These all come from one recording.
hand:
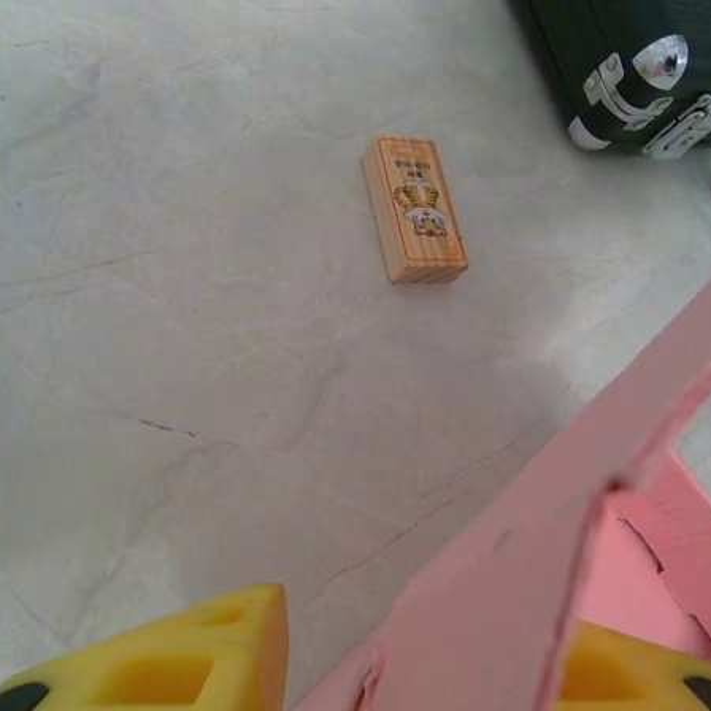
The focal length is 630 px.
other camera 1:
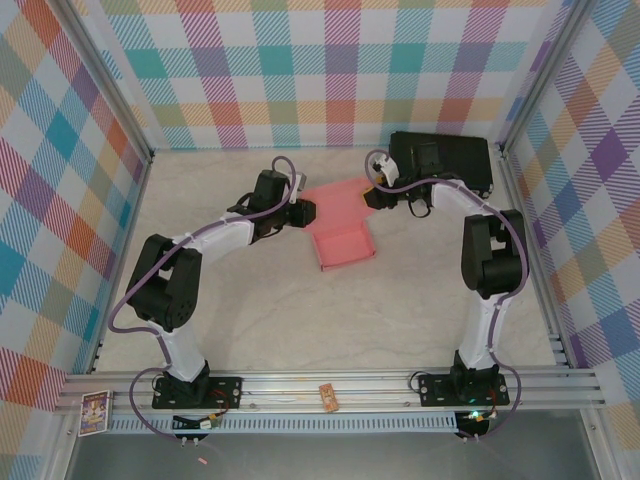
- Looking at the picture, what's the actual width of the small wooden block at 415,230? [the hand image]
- 3.2cm.
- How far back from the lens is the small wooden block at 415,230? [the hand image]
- 24.1cm.
